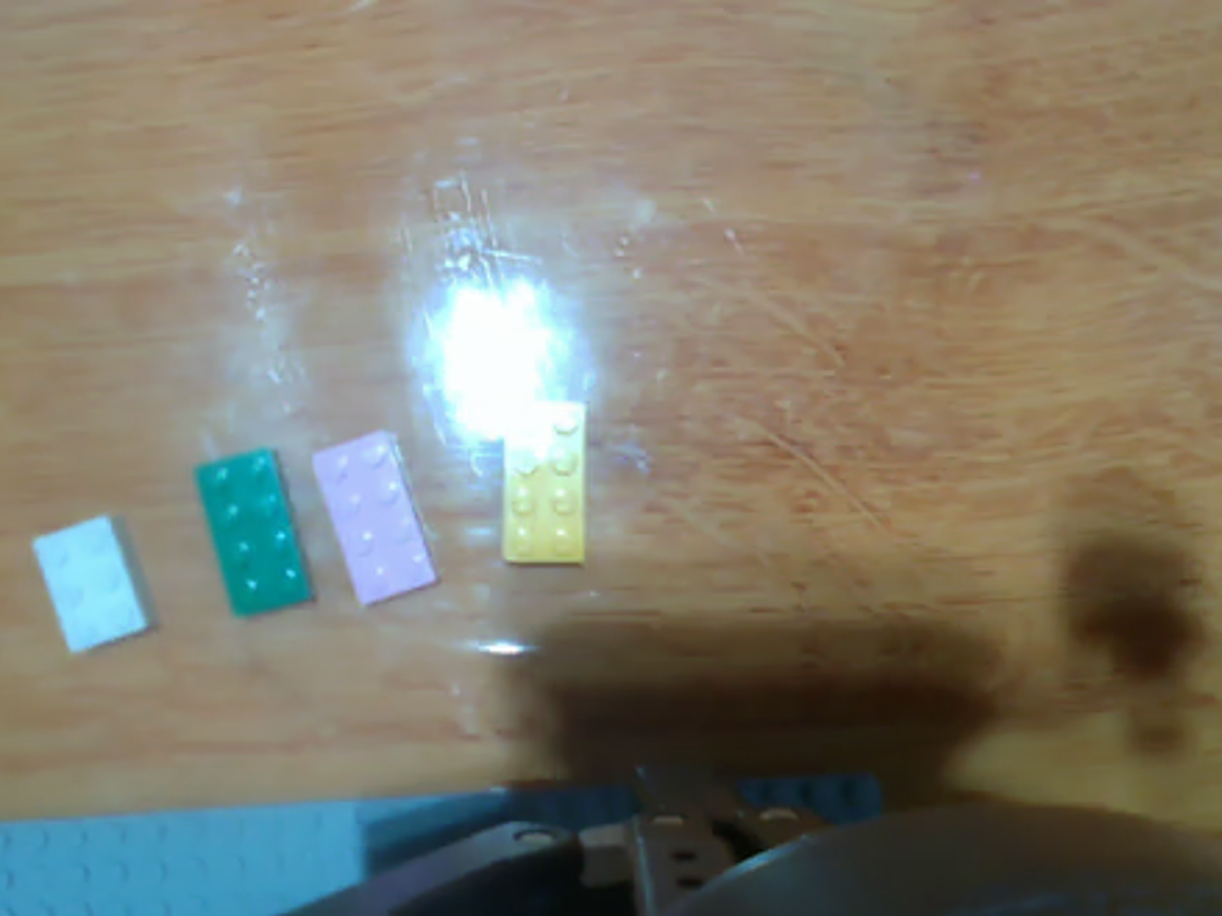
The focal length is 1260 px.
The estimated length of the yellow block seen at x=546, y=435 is 1.3 inches.
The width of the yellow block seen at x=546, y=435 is 0.6 inches.
